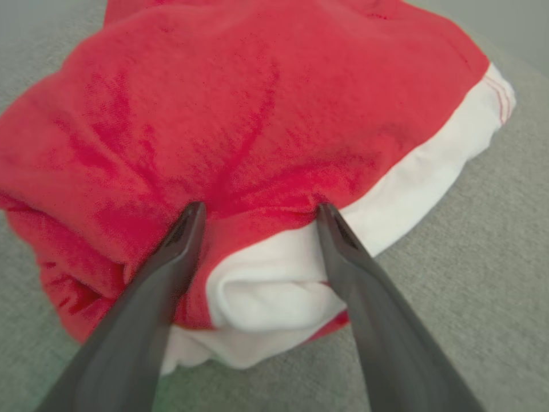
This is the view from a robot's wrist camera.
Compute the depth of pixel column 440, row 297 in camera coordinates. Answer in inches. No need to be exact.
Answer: Around 4 in.
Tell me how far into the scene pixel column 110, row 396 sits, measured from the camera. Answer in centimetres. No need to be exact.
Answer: Around 5 cm.
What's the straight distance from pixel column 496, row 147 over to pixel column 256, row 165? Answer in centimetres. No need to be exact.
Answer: Around 14 cm.
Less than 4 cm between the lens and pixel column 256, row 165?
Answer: No.
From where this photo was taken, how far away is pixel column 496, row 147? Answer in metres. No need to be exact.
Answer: Around 0.16 m.
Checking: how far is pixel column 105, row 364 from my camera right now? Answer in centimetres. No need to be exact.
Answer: Around 5 cm.
